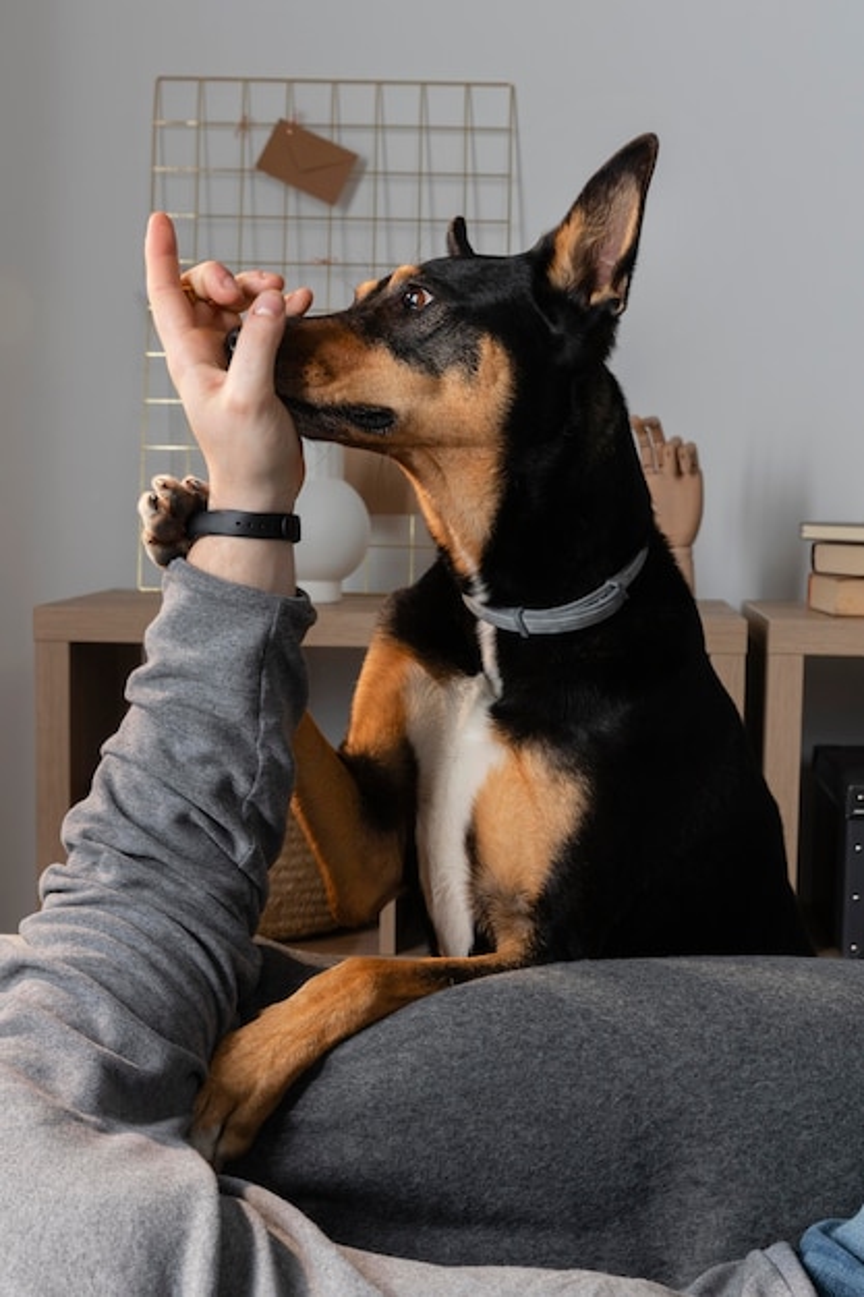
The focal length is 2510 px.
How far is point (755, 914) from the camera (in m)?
1.81
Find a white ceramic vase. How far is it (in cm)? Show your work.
Position in the image: (328, 525)
Edge pixels: (328, 442), (330, 601)
Apparent size = sqrt((330 - 328)^2 + (601 - 442)^2) = 159 px
Physical size ≈ 16.5 cm
Depth = focal length * physical size / apparent size = 2510 * 16.5 / 159 = 260.5 cm
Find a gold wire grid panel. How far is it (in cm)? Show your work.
Position in the image: (322, 239)
Edge pixels: (152, 587), (359, 81)
Apparent size = sqrt((359 - 152)^2 + (587 - 81)^2) = 547 px
Physical size ≈ 60.5 cm
Depth = focal length * physical size / apparent size = 2510 * 60.5 / 547 = 277.6 cm
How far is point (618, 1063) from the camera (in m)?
1.53
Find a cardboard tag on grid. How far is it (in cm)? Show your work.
Position in the image: (307, 162)
Edge pixels: (268, 141), (347, 181)
Apparent size = sqrt((347 - 268)^2 + (181 - 141)^2) = 89 px
Physical size ≈ 9.7 cm
Depth = focal length * physical size / apparent size = 2510 * 9.7 / 89 = 273.6 cm
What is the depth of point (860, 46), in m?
2.73
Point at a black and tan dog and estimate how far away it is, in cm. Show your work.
Position in the image: (516, 659)
Edge pixels: (508, 966), (632, 146)
Apparent size = sqrt((632 - 508)^2 + (966 - 146)^2) = 829 px
Physical size ≈ 58.3 cm
Depth = focal length * physical size / apparent size = 2510 * 58.3 / 829 = 176.5 cm
